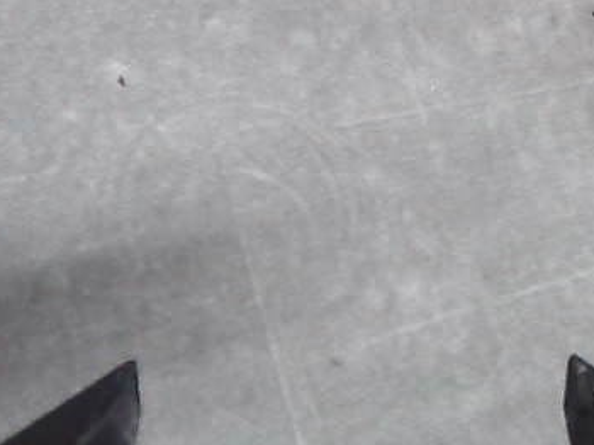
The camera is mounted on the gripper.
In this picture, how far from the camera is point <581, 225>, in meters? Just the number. 0.316
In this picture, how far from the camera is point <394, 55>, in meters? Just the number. 0.311
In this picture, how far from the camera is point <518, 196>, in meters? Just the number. 0.310
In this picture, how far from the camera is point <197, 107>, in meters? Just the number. 0.280
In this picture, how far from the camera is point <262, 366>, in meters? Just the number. 0.262
